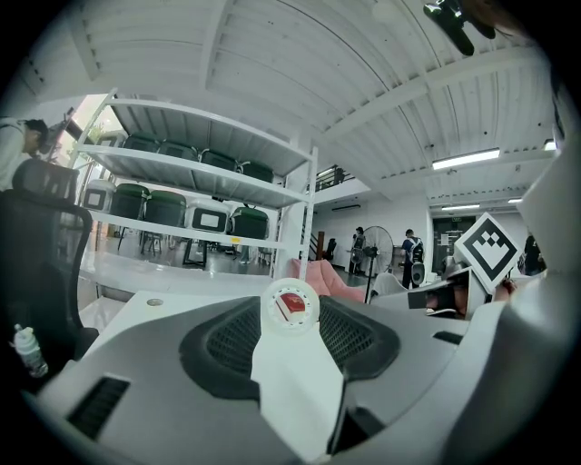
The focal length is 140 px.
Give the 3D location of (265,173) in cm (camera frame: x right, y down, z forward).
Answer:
(-21.1, -50.3, 115.4)

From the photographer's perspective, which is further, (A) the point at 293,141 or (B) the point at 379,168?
(B) the point at 379,168

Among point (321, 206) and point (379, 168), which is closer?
point (379, 168)

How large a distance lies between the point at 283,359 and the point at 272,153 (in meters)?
1.490

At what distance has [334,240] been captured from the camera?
17.446 feet

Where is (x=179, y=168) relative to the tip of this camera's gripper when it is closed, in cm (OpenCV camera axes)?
(-78.5, -49.5, 66.3)

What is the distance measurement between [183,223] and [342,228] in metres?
5.167

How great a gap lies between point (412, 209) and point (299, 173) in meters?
4.032

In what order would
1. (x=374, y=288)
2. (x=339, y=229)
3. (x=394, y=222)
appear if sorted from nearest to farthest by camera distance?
1. (x=374, y=288)
2. (x=394, y=222)
3. (x=339, y=229)

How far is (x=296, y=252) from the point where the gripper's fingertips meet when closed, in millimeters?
1610

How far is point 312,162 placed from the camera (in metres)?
1.304

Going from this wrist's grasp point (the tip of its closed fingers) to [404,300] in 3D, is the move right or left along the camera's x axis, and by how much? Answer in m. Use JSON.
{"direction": "right", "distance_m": 0.124}

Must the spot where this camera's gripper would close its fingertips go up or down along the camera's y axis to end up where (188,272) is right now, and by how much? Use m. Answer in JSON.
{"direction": "down", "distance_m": 0.362}

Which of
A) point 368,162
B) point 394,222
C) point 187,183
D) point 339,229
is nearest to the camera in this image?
point 187,183

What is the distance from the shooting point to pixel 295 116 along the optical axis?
1860 millimetres

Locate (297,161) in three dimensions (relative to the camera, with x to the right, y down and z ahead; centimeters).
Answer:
(8.3, -74.4, 137.7)

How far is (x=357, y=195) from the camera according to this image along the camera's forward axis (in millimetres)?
4336

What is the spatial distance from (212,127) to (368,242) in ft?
8.217

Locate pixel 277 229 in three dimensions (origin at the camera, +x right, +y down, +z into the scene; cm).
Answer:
(-15.8, -2.2, 177.6)

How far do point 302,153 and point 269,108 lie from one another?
1.237 meters

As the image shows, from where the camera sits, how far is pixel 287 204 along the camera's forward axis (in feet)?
4.960

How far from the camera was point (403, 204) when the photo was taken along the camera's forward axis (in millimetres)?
3626

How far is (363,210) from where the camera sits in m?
4.628

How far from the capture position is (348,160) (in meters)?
2.503

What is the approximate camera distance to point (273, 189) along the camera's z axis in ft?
3.453

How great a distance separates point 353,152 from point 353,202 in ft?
9.343
